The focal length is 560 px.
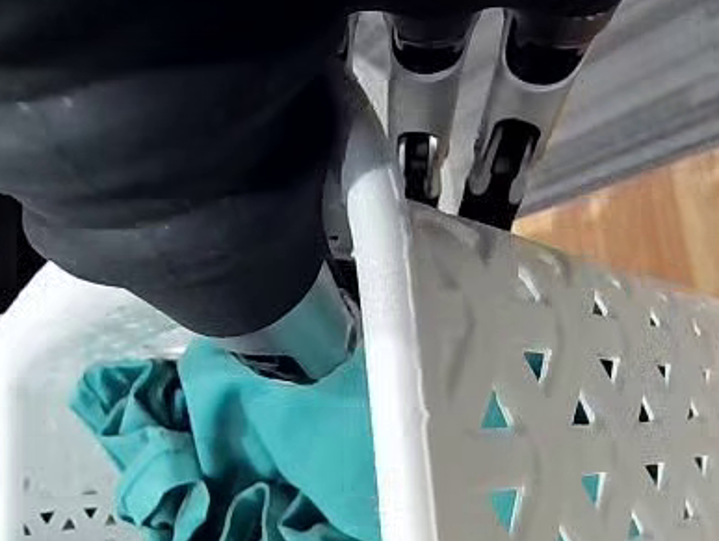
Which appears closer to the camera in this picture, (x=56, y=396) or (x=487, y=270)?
(x=487, y=270)

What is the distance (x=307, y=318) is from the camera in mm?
100

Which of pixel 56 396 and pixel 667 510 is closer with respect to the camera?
pixel 667 510

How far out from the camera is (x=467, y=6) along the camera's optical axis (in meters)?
0.080

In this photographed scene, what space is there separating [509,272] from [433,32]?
0.052 m

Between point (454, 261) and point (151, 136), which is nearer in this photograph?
point (151, 136)

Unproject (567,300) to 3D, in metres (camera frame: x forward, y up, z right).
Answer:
(0.106, -0.005, 0.038)

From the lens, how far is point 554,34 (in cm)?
10.0

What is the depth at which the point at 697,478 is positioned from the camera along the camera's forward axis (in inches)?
4.89

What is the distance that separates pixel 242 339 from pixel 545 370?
51 millimetres

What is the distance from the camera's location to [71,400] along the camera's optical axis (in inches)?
9.40

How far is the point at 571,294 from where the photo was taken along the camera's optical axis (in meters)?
0.107

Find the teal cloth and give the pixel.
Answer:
(270, 528)

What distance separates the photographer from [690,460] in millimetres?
124

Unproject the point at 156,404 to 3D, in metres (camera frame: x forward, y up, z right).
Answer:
(0.229, -0.056, -0.085)

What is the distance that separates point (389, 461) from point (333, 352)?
0.051 m

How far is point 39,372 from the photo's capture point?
0.230m

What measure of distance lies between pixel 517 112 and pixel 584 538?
8.4cm
